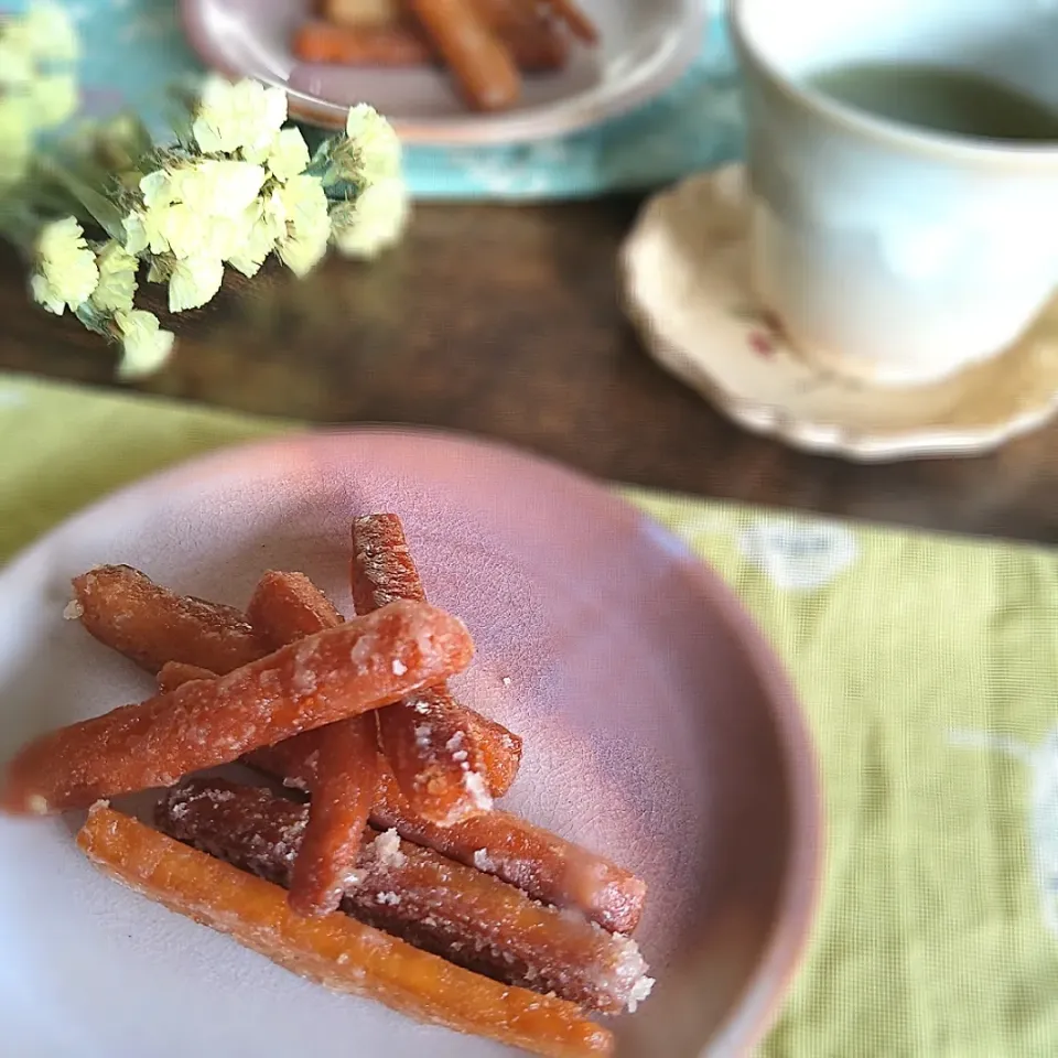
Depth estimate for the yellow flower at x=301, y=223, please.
36.8cm.

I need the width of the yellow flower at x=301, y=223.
1.3cm.

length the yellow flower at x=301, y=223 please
2.0cm.

